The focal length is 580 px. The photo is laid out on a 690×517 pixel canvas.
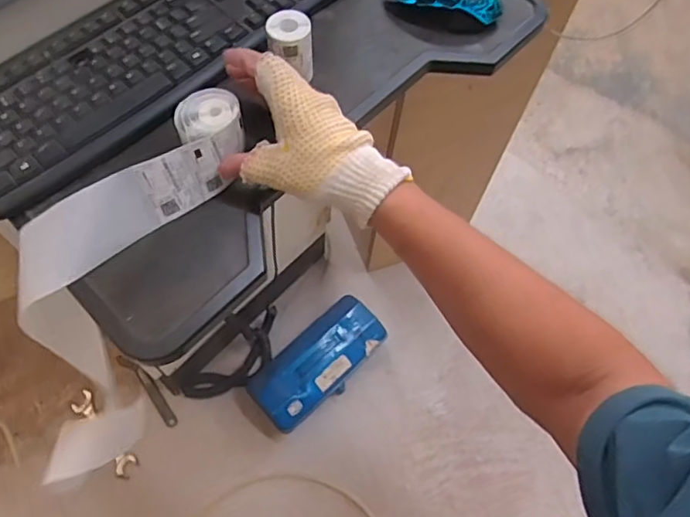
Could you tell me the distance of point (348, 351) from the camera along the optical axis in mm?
1468

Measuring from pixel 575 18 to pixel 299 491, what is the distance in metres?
1.922

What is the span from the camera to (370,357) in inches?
59.84

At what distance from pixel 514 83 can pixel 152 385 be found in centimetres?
112.0

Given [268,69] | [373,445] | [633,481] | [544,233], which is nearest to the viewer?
[633,481]

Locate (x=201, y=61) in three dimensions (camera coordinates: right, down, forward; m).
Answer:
(-0.138, -0.189, 0.529)

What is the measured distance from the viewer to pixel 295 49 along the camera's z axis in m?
0.501

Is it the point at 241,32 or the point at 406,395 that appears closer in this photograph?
the point at 241,32

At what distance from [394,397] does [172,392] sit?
1.857ft

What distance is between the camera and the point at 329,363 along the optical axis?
1455mm

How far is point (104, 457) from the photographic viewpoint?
636mm

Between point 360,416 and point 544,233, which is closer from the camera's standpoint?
point 360,416

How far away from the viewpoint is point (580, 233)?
5.777ft

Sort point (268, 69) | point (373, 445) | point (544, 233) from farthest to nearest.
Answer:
1. point (544, 233)
2. point (373, 445)
3. point (268, 69)

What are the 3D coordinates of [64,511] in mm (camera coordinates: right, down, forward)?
(-630, 561, 1334)

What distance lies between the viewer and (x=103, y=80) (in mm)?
514

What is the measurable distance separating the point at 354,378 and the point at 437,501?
1.108 ft

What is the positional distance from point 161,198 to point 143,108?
102 millimetres

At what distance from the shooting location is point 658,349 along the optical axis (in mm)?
1639

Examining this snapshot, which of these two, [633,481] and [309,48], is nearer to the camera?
[633,481]

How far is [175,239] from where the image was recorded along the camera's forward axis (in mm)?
484

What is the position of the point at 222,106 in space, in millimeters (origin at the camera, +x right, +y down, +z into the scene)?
(-100, -125, 456)

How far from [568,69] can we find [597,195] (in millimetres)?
465
